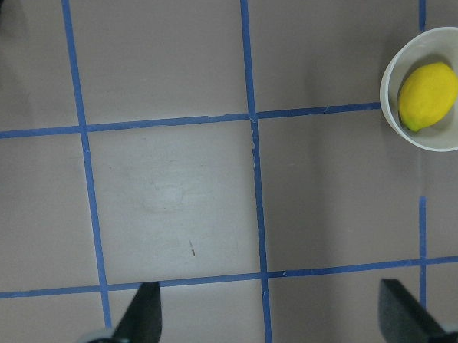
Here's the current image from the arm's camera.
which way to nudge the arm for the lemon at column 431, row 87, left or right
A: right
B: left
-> A
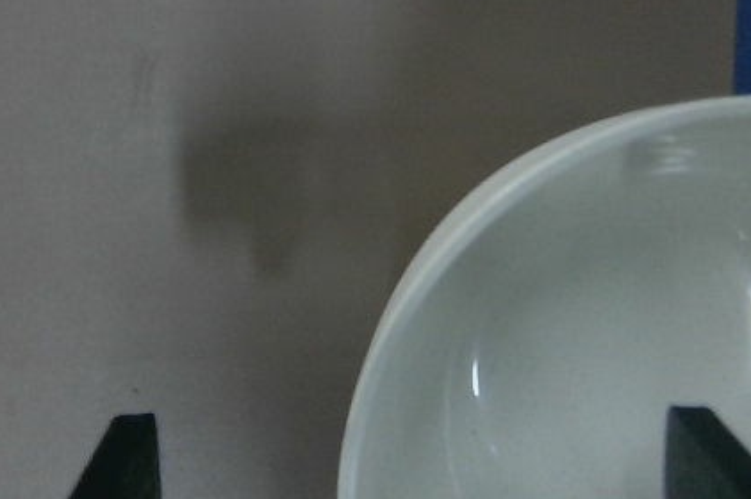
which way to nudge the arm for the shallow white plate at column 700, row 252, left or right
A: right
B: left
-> A
